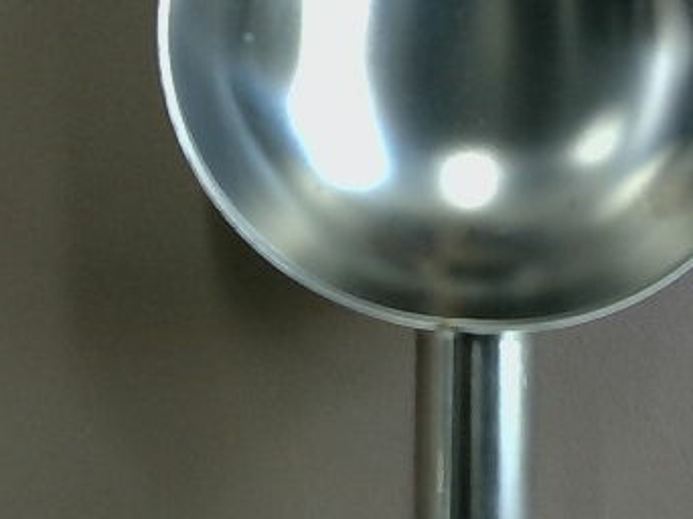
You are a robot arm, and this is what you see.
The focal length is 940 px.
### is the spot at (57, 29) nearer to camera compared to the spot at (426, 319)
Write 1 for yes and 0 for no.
0

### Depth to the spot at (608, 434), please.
0.186m.

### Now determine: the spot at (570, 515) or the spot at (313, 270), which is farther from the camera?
The spot at (570, 515).

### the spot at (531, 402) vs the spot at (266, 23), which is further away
The spot at (531, 402).

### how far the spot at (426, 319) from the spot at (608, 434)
0.071m.

